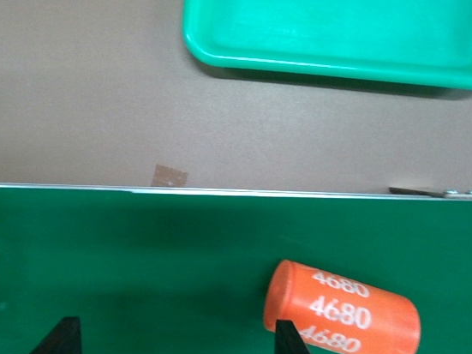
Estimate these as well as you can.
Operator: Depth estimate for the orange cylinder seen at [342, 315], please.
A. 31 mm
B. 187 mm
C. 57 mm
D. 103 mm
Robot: B
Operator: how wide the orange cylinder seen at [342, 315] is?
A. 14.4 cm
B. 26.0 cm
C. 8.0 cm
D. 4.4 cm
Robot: D
